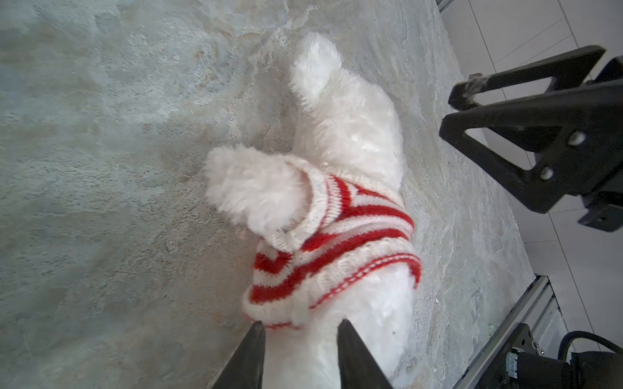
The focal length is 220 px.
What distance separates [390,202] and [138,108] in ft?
0.71

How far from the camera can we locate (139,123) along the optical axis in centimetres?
18.2

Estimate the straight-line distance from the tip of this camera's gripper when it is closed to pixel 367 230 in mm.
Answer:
63

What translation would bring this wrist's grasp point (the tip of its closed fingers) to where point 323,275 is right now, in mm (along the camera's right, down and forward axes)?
(13, -17, 22)

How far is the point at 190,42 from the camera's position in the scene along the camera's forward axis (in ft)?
0.72

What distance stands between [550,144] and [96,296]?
31.3 cm

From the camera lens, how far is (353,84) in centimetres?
16.8

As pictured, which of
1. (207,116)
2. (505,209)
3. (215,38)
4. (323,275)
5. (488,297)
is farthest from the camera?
(505,209)

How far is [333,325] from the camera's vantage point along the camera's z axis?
113 mm

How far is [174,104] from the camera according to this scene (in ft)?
0.65

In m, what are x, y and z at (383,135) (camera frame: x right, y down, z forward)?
(0.063, -0.051, 0.164)

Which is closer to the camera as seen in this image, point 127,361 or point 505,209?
point 127,361

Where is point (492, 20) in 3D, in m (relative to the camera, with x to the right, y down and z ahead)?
(0.479, -0.437, 0.543)

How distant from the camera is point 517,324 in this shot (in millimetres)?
410

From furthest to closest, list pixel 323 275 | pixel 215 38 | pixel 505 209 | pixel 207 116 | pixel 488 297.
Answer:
pixel 505 209 → pixel 488 297 → pixel 215 38 → pixel 207 116 → pixel 323 275

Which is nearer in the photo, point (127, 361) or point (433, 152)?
point (127, 361)

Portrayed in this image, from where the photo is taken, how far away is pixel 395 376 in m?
0.25

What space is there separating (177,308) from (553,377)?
505mm

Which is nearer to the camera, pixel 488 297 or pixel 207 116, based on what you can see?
pixel 207 116

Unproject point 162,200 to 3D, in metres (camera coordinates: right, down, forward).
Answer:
(-0.113, -0.005, 0.178)

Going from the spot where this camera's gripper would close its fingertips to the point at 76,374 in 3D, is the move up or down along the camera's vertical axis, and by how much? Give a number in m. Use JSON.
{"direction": "down", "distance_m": 0.047}

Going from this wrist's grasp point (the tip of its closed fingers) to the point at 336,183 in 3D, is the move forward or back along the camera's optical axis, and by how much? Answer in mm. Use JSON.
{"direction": "forward", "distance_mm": 38}

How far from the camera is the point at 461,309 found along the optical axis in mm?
345

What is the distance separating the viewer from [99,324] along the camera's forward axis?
14.5 centimetres

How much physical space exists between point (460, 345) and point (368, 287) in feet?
1.08

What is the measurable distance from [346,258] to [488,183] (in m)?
0.56

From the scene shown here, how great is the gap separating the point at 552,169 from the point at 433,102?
38.1cm
